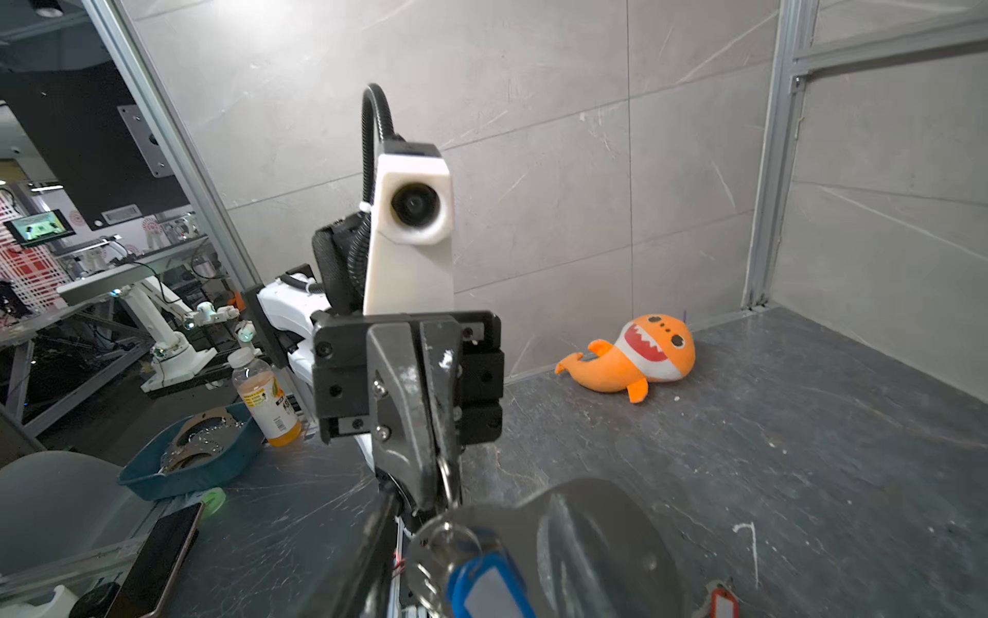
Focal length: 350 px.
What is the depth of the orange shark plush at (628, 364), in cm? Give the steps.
True size: about 19.0 cm
Opposite edges: (588, 388), (688, 330)
Size in pixels = sqrt((688 - 588)^2 + (388 - 330)^2) = 116 px
Depth = focal length * true size / size in pixels = 350 * 19.0 / 116 = 57.3 cm
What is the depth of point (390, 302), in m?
0.19
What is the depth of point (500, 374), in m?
0.20
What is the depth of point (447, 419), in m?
0.12
